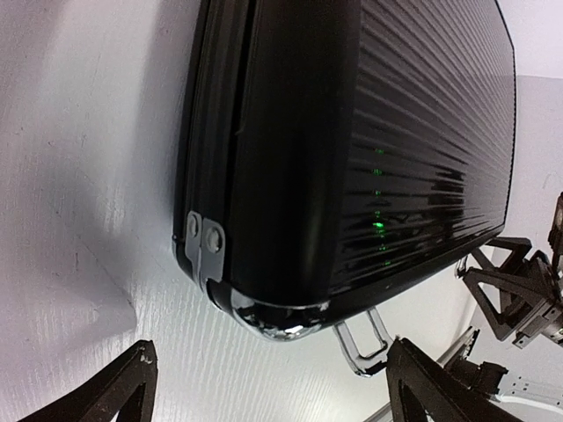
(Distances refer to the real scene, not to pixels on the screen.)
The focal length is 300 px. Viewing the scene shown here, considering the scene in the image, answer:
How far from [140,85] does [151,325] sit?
8.9cm

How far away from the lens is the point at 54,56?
2.62 inches

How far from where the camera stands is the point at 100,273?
0.090m

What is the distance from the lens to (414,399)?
0.076 m

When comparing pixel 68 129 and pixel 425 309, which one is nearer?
pixel 68 129

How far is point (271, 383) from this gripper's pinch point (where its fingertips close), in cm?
8.6

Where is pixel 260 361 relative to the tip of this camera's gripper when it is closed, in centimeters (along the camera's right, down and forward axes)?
(-0.6, 3.2, 5.6)

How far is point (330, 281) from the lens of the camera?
0.206 feet

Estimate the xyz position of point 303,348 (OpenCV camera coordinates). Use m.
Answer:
(0.018, 0.088, 0.170)

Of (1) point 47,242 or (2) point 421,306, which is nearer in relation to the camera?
(1) point 47,242

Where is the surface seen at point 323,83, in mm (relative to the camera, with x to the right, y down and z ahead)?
(10, -24, 55)

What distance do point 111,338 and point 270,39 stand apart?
11.2 centimetres

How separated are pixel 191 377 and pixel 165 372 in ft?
0.048

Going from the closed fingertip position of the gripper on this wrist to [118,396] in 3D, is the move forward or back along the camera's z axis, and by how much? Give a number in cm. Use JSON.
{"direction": "back", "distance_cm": 2.9}

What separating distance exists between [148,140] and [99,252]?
0.041 metres

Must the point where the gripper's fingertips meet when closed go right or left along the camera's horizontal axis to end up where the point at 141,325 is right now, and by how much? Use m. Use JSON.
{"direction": "left", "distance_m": 0.051}

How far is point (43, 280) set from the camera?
0.077 meters

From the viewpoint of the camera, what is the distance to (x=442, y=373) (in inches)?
2.60

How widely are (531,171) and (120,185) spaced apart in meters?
0.892

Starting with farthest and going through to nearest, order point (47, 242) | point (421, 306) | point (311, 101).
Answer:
point (421, 306)
point (47, 242)
point (311, 101)

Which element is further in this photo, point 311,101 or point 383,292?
point 383,292

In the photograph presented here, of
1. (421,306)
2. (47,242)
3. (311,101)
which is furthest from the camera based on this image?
(421,306)

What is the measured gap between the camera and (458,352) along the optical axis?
1.866 feet

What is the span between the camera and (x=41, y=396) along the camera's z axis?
77 millimetres

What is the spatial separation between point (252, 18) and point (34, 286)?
103mm

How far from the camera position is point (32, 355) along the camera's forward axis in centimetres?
7.5

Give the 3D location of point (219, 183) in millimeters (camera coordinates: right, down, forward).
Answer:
(-12, -5, 68)
